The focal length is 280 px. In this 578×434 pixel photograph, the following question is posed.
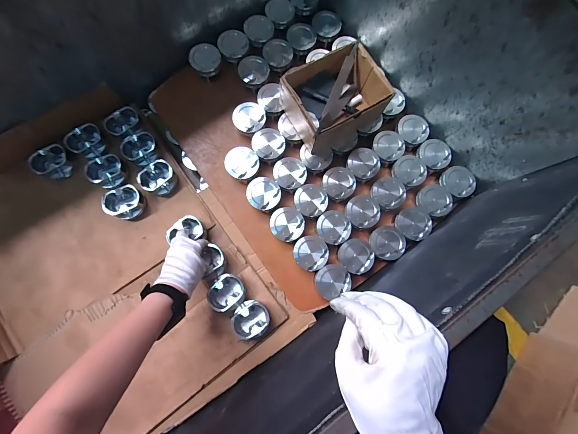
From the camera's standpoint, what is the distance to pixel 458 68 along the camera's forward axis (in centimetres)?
51.9

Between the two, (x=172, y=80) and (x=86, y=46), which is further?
(x=172, y=80)

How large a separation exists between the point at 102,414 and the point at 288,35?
79.1cm

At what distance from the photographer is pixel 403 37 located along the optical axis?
0.579 meters

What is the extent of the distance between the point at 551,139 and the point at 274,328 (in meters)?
0.612

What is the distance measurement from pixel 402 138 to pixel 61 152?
786 millimetres

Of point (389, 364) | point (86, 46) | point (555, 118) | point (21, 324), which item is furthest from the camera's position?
point (21, 324)

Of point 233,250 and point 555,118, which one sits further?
point 233,250

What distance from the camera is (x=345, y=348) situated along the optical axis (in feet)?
0.840

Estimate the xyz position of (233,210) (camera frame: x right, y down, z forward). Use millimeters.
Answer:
(-132, -15, 659)

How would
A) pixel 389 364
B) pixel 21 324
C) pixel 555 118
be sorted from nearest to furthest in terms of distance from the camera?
pixel 389 364 < pixel 555 118 < pixel 21 324

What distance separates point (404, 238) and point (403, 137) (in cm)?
23.9

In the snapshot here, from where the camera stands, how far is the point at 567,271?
1005 mm

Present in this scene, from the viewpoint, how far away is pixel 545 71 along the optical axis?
412 millimetres

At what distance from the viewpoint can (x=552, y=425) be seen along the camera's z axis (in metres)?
0.757

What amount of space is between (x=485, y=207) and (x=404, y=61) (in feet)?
1.179

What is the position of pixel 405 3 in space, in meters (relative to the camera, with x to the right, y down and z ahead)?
(0.222, -0.406, 0.528)

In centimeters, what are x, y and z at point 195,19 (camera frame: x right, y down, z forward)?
(-20.5, -43.4, 61.1)

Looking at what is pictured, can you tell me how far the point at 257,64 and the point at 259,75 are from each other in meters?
0.023

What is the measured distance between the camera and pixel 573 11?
346 mm

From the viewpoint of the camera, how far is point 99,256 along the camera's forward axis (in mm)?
617

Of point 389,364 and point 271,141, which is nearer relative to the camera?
point 389,364

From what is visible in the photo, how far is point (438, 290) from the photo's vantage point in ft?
1.172
